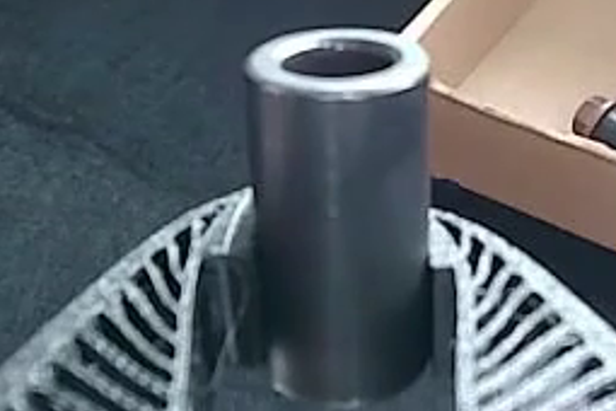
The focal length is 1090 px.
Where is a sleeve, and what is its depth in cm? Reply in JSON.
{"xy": [332, 134], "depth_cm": 11.2}
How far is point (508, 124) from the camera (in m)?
0.336
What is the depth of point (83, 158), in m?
0.375
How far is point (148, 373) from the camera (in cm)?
10.1
